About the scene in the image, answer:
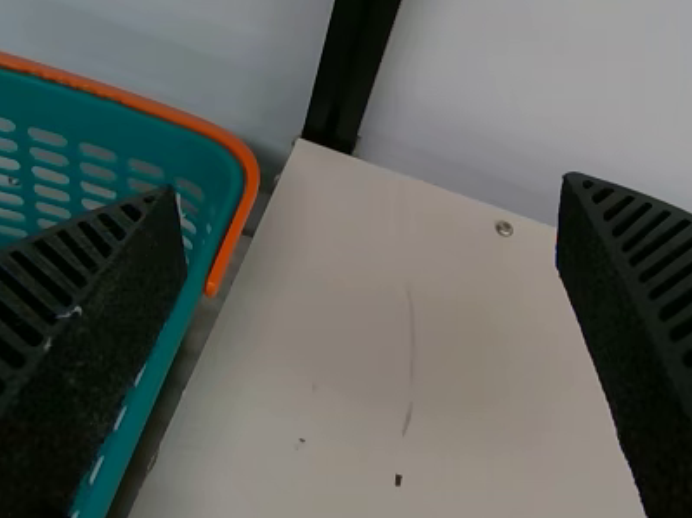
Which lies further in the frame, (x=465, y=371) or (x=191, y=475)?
(x=465, y=371)

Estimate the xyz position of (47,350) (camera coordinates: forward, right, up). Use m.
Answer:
(0.094, -0.038, -0.012)

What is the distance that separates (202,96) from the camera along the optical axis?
1.977ft

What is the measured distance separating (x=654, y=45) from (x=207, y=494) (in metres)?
0.418

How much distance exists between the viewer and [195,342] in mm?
448

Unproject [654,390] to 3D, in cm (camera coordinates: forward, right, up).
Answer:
(8.6, 4.0, -1.7)

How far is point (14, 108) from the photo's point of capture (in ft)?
1.636

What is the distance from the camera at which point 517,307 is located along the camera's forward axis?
0.504 metres

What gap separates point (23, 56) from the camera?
62.0 centimetres

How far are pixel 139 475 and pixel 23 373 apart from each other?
32.7 cm

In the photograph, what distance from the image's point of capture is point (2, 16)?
59.1 centimetres

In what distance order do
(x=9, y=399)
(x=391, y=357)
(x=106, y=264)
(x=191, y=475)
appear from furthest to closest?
(x=391, y=357) → (x=191, y=475) → (x=106, y=264) → (x=9, y=399)

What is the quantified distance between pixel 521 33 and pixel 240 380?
0.315 m

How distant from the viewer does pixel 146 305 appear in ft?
0.409

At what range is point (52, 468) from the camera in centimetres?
9.8

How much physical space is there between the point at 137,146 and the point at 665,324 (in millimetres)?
466

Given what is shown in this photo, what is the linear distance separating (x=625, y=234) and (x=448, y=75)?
17.77 inches

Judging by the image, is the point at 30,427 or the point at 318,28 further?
the point at 318,28

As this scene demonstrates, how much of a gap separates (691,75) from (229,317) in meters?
0.375

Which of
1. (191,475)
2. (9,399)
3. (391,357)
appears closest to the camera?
(9,399)

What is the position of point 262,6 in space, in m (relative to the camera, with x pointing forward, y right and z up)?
(0.516, -0.064, 0.195)

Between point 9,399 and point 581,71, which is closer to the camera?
point 9,399

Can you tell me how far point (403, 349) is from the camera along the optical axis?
1.526 ft
